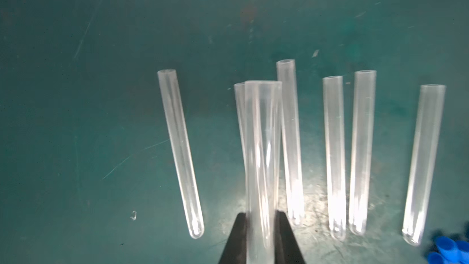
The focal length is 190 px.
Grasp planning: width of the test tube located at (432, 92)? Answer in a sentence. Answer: Edge to edge, the test tube located at (432, 92) spans 2.4 cm.
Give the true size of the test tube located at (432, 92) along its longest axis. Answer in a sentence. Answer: End to end, the test tube located at (432, 92) spans about 15.3 cm.
